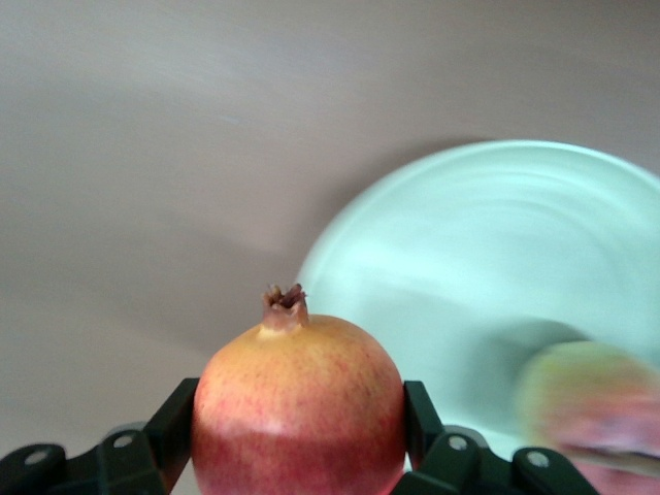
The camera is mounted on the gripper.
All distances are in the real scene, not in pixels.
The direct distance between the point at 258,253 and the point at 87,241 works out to 11.4cm.
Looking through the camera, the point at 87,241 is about 25.5cm away.
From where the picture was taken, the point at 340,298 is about 23.5cm away.
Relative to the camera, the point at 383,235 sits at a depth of 22.4cm.
